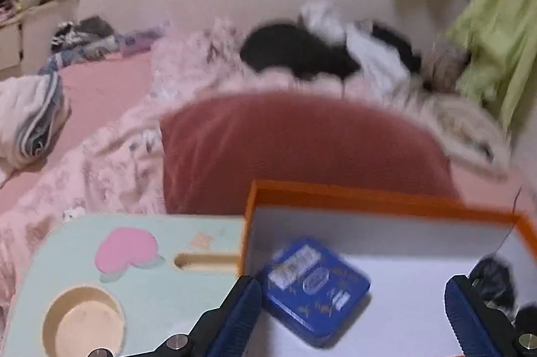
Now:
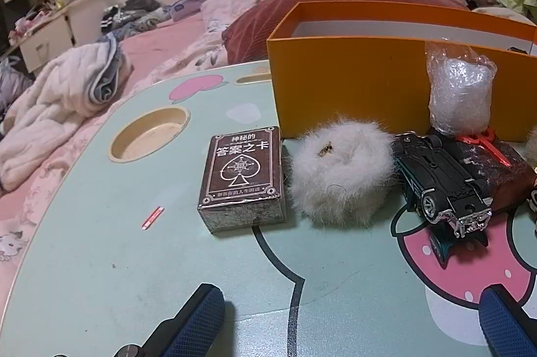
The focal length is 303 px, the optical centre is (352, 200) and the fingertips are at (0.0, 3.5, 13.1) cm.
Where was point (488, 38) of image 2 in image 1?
[465, 239]
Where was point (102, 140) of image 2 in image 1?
[30, 311]
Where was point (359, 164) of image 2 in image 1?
out of view
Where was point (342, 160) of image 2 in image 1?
out of view
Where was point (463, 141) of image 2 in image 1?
out of view
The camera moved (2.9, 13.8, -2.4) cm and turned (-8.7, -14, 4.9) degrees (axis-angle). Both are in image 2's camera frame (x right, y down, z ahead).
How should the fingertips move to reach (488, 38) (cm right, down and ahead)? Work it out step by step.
Same point in image 1: (465, 239)
Lens distortion: too large to triangulate
Depth ≈ 24.4 cm
Right of the camera ≈ 13.3 cm
Down from the camera ≈ -15.8 cm
From the fingertips = (right, down, depth) - fingertips = (13.3, -15.8, 24.4) - (0.0, 3.5, 13.1) = (13.3, -19.3, 11.3) cm
If I closed now, would that point be between the fingertips? no
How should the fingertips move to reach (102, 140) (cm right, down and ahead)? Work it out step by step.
Same point in image 1: (30, 311)
Lens distortion: too large to triangulate
Depth ≈ 20.7 cm
Right of the camera ≈ -23.3 cm
Down from the camera ≈ -5.7 cm
From the fingertips = (right, down, depth) - fingertips = (-23.3, -5.7, 20.7) - (0.0, 3.5, 13.1) = (-23.3, -9.2, 7.6) cm
If I closed now, would that point be between the fingertips? no
